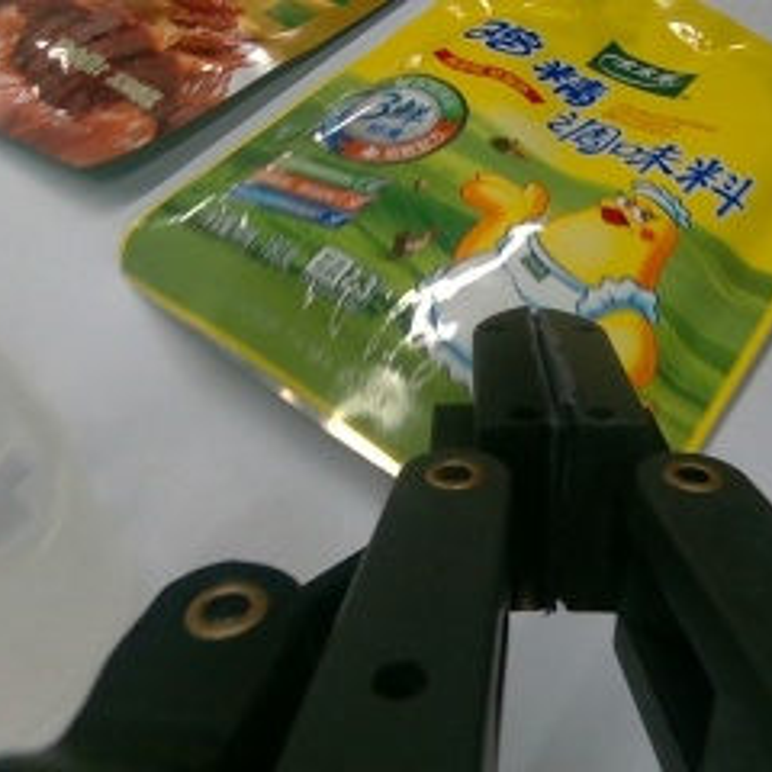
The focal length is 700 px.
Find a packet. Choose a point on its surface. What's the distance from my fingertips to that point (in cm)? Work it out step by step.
Where the fingertips would meet: pixel (548, 398), depth ≈ 11.2 cm
Packet: pixel (593, 159), depth ≈ 18.6 cm
Forward = object depth - fingertip depth = 18.6 - 11.2 = 7.4 cm
Right of the fingertips ≈ 1.9 cm
Down from the fingertips ≈ -6.3 cm
Distance = √(forward² + right² + down²) = √(7.4² + 1.9² + (-6.3)²) = 9.9 cm
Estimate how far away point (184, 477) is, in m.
0.15
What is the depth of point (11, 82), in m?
0.22
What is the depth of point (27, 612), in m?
0.14
